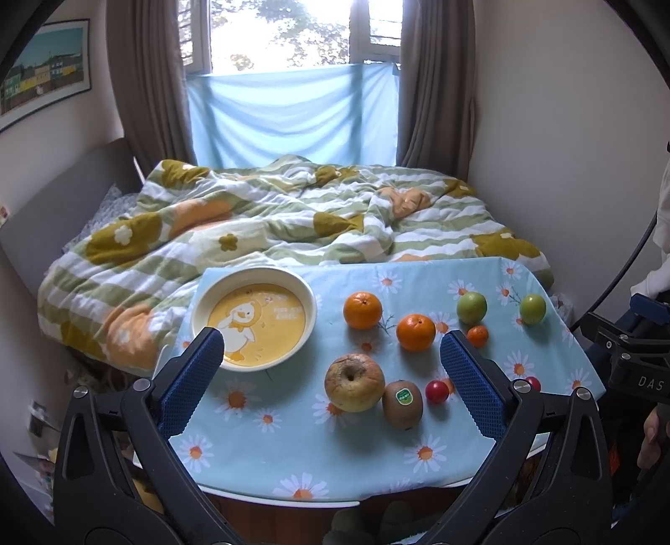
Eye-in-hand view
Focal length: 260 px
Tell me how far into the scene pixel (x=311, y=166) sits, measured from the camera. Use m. 1.299 m
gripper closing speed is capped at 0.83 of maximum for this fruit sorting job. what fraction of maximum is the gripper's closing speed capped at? it's capped at 0.83 of maximum.
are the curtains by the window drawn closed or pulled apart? pulled apart
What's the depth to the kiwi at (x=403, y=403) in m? 0.258 m
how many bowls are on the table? there is one bowl on the table.
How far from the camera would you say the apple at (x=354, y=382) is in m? 0.262 m
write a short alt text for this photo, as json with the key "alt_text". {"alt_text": "a gripper reaching over a daisy-print tablecloth with fruit and a bowl, with a bed and a window behind"}
